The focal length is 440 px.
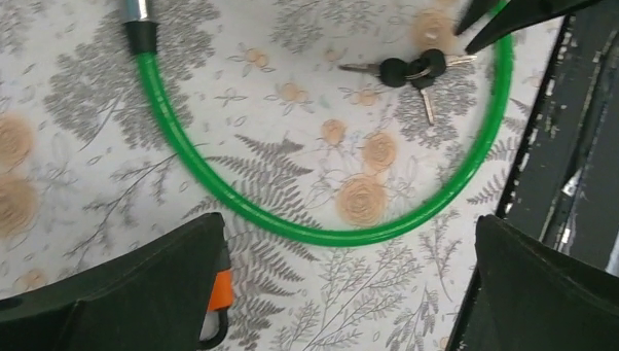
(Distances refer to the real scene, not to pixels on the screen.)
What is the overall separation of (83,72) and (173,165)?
0.08 meters

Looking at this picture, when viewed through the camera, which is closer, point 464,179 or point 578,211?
point 464,179

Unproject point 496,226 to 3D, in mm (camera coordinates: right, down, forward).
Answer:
(55, 15, 126)

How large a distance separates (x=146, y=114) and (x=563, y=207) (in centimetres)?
34.8

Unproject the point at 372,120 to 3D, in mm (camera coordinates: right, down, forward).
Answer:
(50, -42, 341)

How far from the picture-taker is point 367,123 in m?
0.34

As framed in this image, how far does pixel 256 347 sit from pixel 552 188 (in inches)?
11.00

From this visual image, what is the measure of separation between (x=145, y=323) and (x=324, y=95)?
10.08 inches

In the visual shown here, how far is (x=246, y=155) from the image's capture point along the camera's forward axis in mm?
325

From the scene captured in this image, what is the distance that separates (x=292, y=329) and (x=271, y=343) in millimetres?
17

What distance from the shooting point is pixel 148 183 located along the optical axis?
31.4 cm

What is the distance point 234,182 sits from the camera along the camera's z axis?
324 millimetres

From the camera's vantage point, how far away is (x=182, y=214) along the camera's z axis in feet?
1.04

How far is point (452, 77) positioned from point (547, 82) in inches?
3.73

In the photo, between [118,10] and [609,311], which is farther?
[118,10]

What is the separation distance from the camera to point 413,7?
0.34m

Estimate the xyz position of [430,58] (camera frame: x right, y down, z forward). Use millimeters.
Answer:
(95, -92, 336)

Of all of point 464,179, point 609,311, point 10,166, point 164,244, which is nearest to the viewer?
point 609,311

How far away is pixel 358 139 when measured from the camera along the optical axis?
0.34 m

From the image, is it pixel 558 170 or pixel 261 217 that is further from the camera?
pixel 558 170

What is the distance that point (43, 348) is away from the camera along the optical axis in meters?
0.07

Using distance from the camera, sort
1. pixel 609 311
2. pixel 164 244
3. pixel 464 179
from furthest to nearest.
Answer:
pixel 464 179, pixel 164 244, pixel 609 311

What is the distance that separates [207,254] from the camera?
0.14 meters
